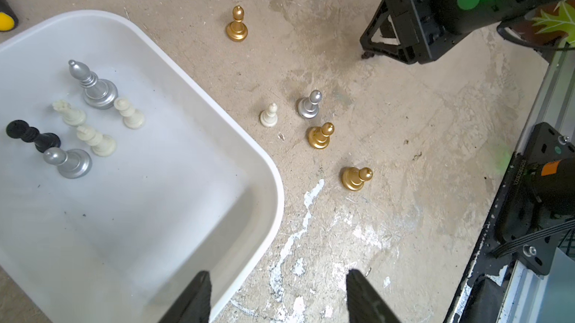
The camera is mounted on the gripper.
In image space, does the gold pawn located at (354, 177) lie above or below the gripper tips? above
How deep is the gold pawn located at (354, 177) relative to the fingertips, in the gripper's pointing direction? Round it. 16 cm
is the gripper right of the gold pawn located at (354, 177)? no
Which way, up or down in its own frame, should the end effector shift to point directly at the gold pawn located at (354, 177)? down
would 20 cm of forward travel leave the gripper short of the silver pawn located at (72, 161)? no
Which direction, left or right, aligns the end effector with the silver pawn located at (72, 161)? left
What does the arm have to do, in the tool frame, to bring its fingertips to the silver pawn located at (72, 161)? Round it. 18 cm left, 2 cm down and 12 cm forward
